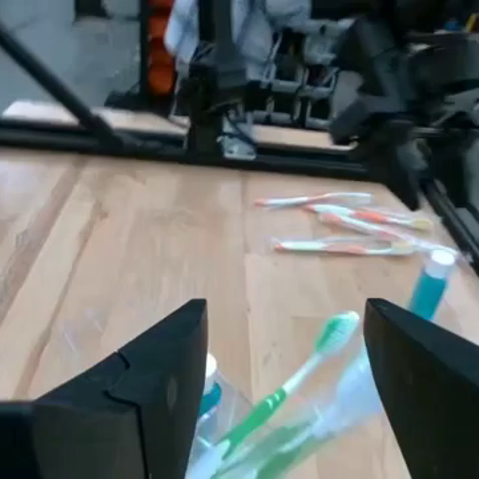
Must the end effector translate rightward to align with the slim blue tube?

yes

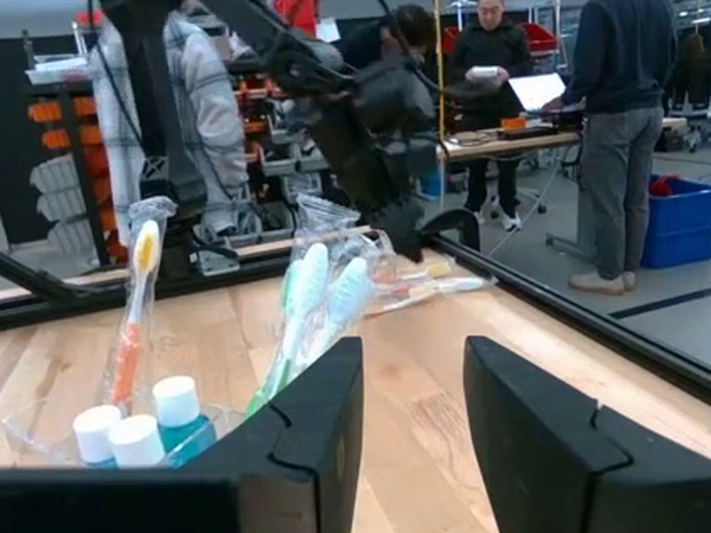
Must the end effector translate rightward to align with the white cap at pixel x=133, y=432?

no

